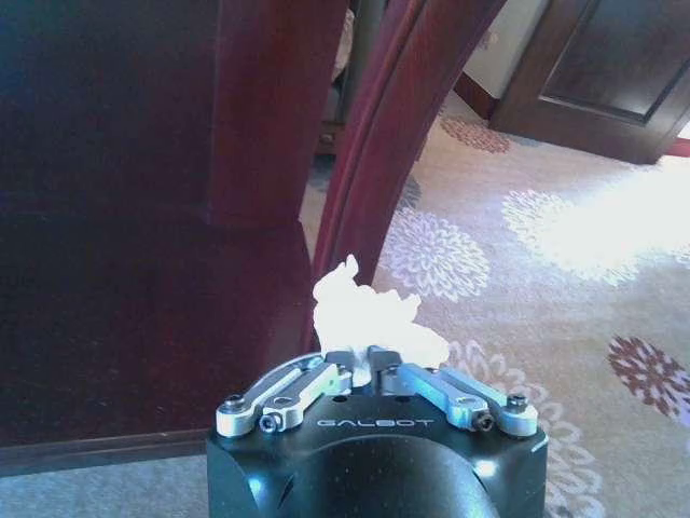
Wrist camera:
1. Estimate the distance between the camera and point [665, 84].
1.70 m
2. What distance separates point [616, 223] from the camera?
1.42 m
3. quick check: point [573, 200] or point [518, 106] closer to cam?
point [573, 200]
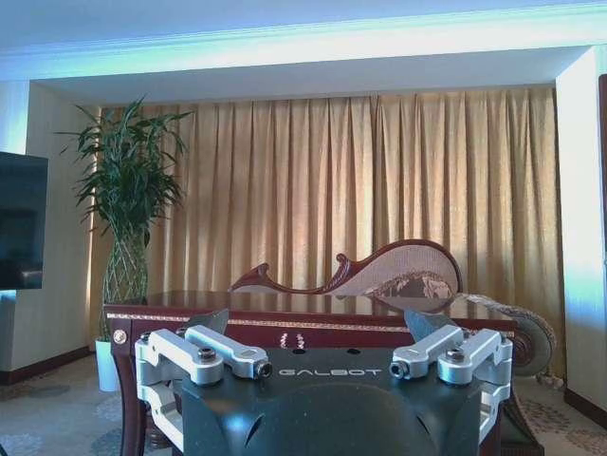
4. Estimate the distance between the camera and point [244, 223].
3.35 m
5. What distance separates point [321, 195] from the camera?
3.23 m
6. quick check: point [29, 382] or point [193, 102] closer to cam?
point [29, 382]
